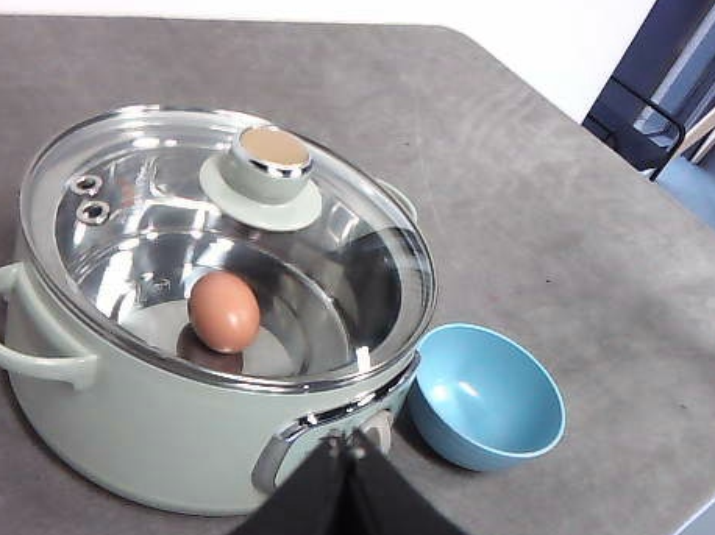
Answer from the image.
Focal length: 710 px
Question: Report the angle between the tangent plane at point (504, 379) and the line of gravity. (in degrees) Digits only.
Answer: 35

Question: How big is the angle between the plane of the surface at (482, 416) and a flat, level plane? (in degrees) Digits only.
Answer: 28

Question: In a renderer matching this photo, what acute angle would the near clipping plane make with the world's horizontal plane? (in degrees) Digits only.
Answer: 53

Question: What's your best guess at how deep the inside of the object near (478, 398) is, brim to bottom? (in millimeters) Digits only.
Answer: 47

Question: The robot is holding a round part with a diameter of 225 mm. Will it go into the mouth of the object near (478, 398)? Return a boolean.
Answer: False

